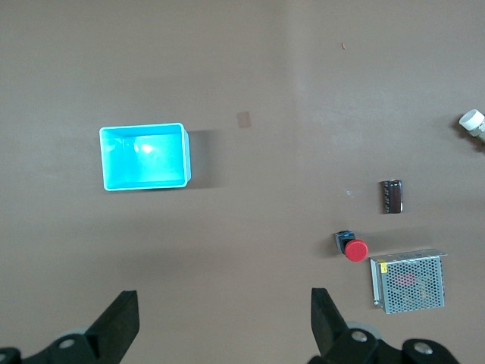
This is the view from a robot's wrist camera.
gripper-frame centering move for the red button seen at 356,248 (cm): 19.9 right / 7.3 down
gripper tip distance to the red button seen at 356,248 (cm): 38.9
